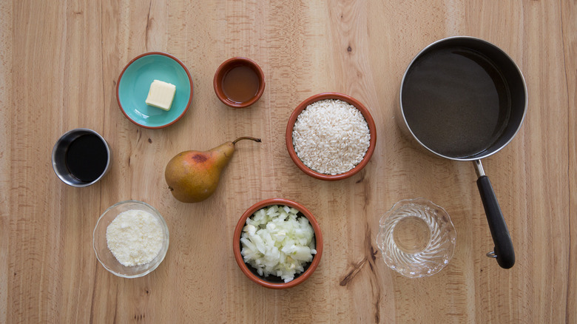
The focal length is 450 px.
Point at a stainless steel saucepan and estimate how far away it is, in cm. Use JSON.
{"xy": [467, 112], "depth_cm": 59.2}
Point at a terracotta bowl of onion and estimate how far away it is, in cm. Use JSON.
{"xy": [277, 243], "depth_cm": 59.2}
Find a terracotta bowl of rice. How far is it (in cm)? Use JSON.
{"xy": [331, 136], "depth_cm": 58.7}
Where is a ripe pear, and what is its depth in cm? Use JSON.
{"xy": [198, 171], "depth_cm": 58.7}
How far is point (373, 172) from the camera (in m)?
0.637
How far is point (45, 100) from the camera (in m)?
0.650
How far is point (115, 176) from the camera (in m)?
0.641
